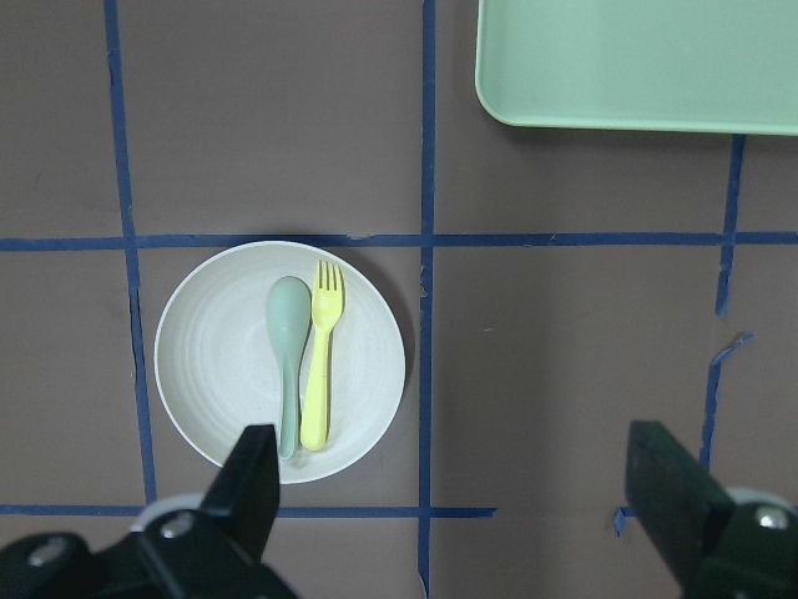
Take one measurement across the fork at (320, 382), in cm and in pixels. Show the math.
Physical span ≈ 15.5 cm
Endpoints: (314, 450), (331, 263)
Span in the image = sqrt((331 - 314)^2 + (450 - 263)^2) = 188 px
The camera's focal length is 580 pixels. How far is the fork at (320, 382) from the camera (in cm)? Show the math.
Distance from the camera = focal length * physical span / span in the image = 580 * 15.5 / 188 = 47.8 cm
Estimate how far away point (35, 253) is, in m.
0.470
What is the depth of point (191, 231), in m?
0.467
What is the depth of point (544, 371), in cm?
48.4
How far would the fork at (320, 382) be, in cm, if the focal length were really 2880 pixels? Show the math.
Distance from the camera = focal length * physical span / span in the image = 2880 * 15.5 / 188 = 237.4 cm
